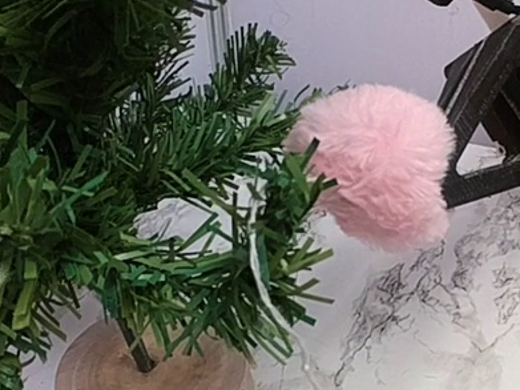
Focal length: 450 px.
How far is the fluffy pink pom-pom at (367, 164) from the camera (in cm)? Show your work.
Physical size ≈ 5.1 cm
Edges: (363, 240), (373, 85)
Size in pixels = √((373 − 363)² + (240 − 85)²) = 155 px
Distance = focal length × physical size / size in pixels = 450 × 5.1 / 155 = 14.8 cm
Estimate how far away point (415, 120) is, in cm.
14.0
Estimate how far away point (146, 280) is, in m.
0.121
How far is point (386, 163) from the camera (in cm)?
13.5
